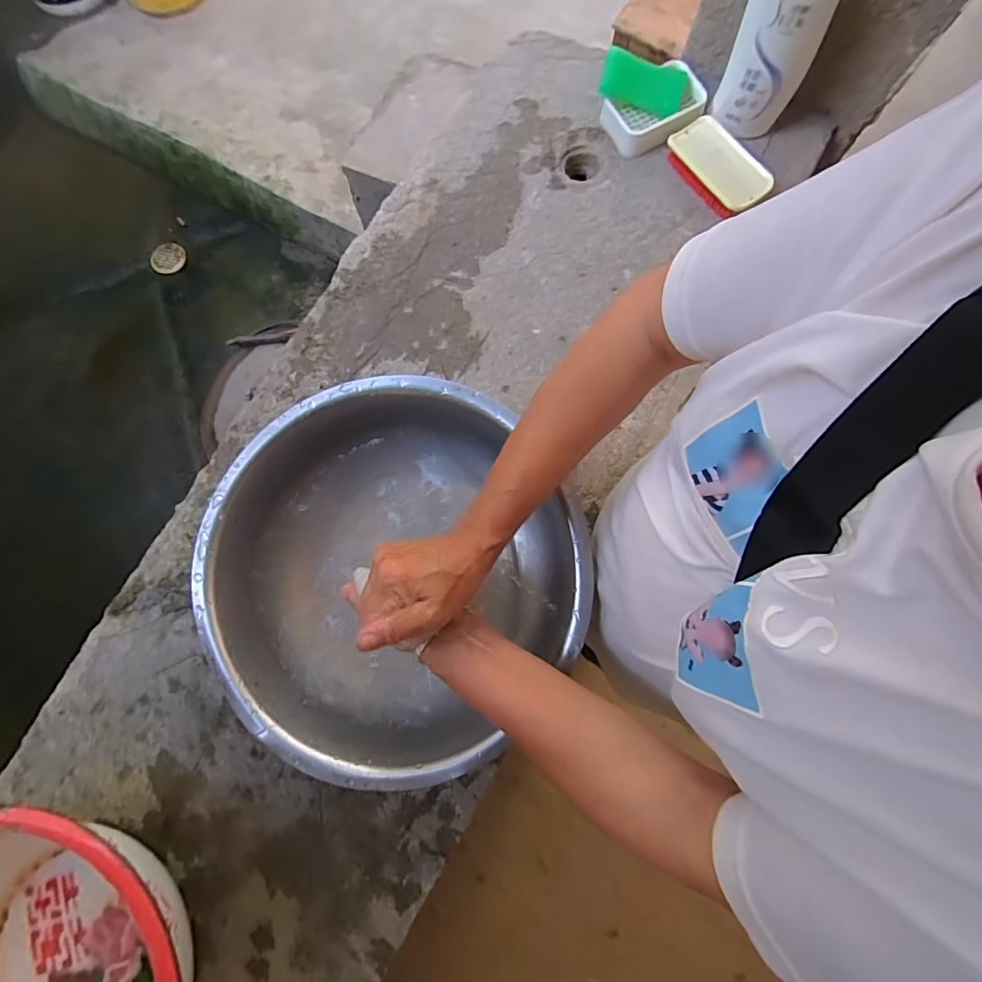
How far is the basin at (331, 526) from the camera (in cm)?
48.3
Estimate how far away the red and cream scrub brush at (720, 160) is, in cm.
61.2
